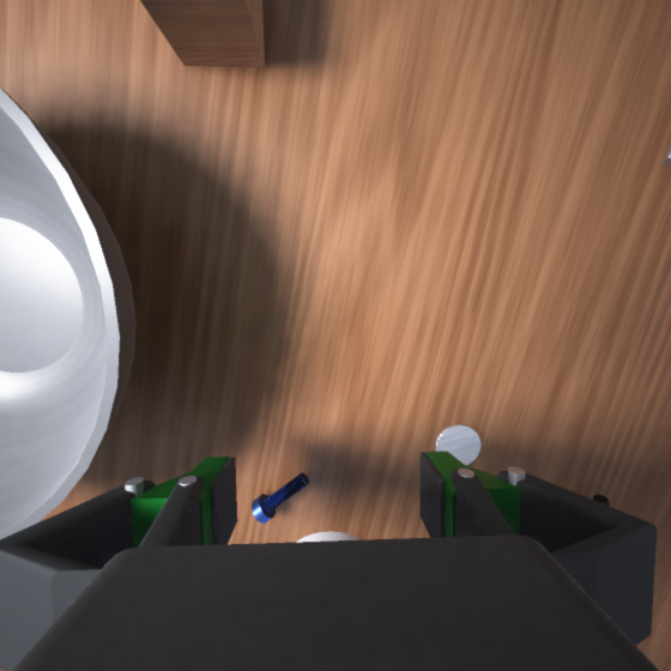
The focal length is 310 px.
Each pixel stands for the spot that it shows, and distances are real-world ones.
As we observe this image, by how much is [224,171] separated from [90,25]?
0.214 ft

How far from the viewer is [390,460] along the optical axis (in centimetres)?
14.7

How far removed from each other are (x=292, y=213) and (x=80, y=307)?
0.094 m

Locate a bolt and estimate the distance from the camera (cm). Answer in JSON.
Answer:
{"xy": [268, 502], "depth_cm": 14.1}

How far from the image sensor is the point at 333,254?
0.128 m

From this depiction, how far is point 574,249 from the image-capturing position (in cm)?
13.1

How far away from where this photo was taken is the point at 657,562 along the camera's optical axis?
16.4 centimetres

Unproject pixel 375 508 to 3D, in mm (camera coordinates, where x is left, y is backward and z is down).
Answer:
(-20, -152, 85)

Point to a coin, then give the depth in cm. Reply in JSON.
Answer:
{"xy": [459, 442], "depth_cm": 14.4}

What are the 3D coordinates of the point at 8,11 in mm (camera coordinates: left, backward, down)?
(115, -109, -114)

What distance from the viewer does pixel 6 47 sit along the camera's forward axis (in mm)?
111

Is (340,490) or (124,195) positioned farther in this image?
(340,490)

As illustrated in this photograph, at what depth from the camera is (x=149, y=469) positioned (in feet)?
0.474

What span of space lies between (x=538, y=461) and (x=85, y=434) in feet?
0.631

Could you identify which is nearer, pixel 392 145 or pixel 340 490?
pixel 392 145

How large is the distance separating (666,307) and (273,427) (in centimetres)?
18.4

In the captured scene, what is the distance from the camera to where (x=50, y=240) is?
0.120m

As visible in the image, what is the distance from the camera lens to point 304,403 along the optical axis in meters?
0.141
